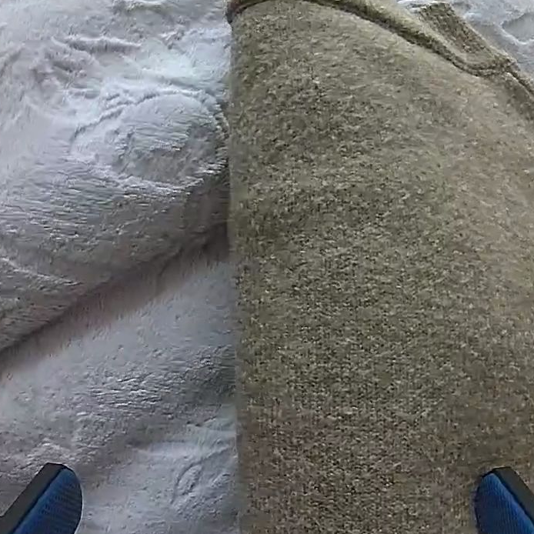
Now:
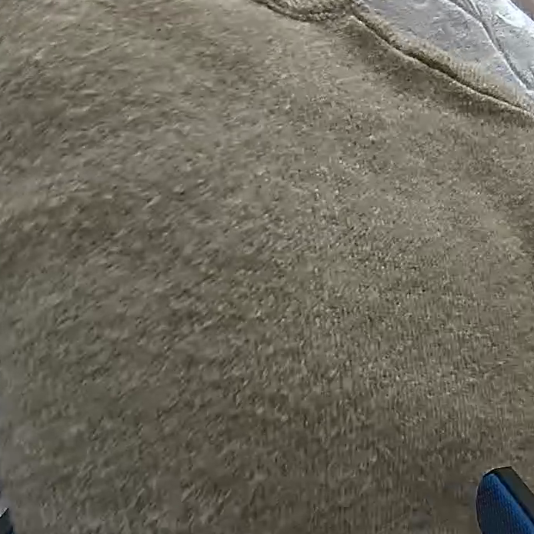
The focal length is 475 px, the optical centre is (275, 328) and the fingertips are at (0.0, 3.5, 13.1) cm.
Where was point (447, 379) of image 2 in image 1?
out of view
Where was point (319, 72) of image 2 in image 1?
[491, 118]
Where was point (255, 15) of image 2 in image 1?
[447, 70]
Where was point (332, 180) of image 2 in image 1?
[504, 199]
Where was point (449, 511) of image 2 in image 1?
out of view
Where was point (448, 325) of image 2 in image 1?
out of view
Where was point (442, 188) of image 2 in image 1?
out of view
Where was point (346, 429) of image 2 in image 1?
[508, 374]
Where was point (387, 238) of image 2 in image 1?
out of view
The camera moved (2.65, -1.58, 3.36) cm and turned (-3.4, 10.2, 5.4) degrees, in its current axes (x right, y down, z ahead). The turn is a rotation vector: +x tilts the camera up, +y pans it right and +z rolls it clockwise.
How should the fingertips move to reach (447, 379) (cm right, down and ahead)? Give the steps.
Same point in image 1: out of view, so can't triangulate
Estimated depth ≈ 11.5 cm
Right of the camera ≈ 4.4 cm
Down from the camera ≈ 1.3 cm
From the fingertips = (right, down, depth) − fingertips = (4.4, 1.3, 11.5) − (0.0, 3.5, 13.1) = (4.4, -2.2, -1.6) cm
Between the fingers? no
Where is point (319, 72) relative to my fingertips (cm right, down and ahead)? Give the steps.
Same point in image 1: (491, 118)
Lens distortion: too large to triangulate
Estimated depth ≈ 12.2 cm
Right of the camera ≈ 1.3 cm
Down from the camera ≈ -7.3 cm
From the fingertips = (right, down, depth) − fingertips = (1.3, -7.3, 12.2) − (0.0, 3.5, 13.1) = (1.3, -10.8, -0.9) cm
Between the fingers? no
